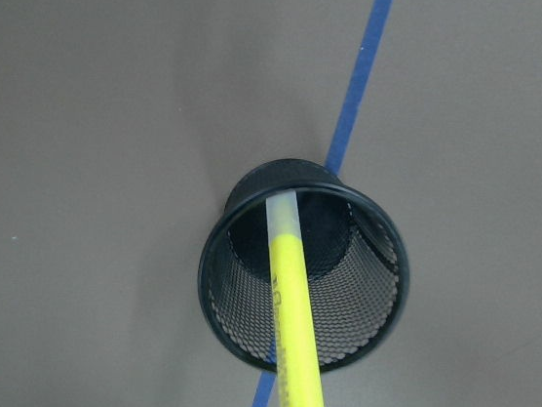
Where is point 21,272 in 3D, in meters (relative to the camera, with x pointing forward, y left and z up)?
(0.286, 0.159, -0.044)

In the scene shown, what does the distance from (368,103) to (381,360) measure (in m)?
0.172

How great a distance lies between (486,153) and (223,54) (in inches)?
6.69

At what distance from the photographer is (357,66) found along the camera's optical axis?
10.34 inches

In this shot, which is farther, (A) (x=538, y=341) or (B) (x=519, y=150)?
(A) (x=538, y=341)

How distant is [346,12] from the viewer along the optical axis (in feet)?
0.838

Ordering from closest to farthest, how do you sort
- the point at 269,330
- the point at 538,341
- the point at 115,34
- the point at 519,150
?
the point at 269,330 < the point at 115,34 < the point at 519,150 < the point at 538,341

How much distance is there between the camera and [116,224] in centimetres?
28.1

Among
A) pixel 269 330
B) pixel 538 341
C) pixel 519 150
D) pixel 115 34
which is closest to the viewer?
pixel 269 330

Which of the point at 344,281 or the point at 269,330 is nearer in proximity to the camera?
the point at 269,330

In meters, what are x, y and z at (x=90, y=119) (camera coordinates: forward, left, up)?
(0.265, 0.107, 0.050)

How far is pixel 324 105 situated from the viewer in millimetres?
267

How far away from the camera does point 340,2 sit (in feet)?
0.833

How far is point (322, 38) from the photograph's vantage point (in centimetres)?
25.8

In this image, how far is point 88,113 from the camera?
0.264 metres

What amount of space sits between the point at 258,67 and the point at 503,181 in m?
0.166

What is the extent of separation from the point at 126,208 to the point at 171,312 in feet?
0.246

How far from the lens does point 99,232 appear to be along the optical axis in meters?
0.281

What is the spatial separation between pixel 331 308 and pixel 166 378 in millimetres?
137

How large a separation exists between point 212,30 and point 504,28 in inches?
6.63

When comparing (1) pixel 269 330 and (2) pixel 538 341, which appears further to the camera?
(2) pixel 538 341

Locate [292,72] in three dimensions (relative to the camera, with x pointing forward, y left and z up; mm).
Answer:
(262, -13, 76)

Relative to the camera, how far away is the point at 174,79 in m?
0.261
